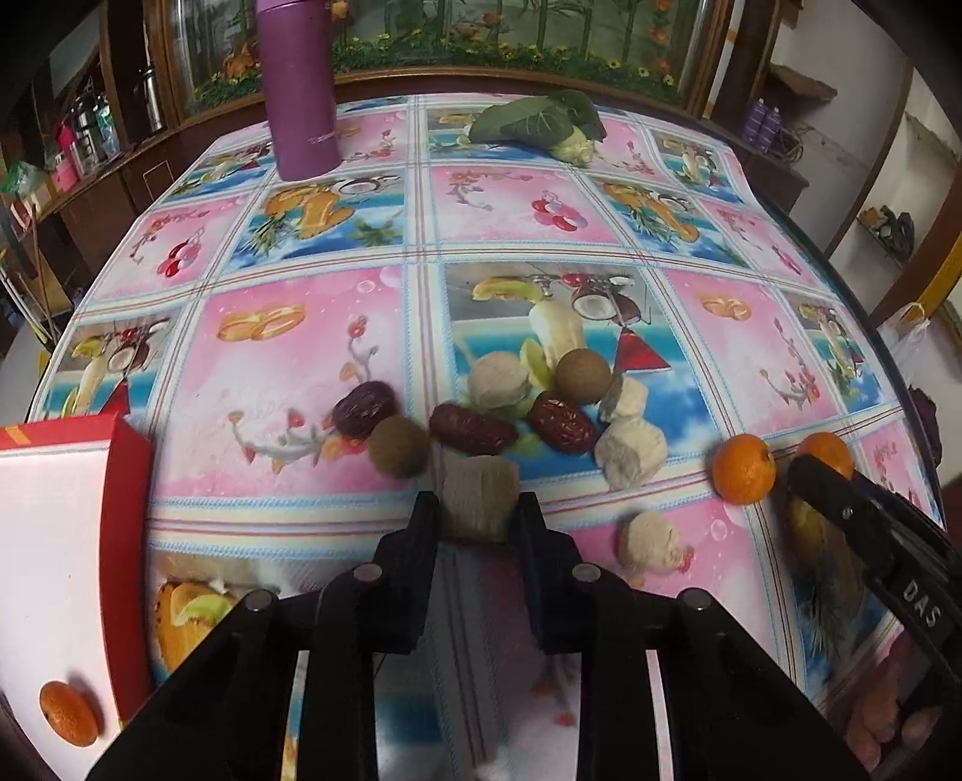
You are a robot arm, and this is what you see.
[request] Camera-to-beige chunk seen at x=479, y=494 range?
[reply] Around 11.2 centimetres
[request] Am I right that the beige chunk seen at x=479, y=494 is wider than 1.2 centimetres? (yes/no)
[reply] Yes
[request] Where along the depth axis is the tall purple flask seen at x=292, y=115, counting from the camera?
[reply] Around 20.4 centimetres
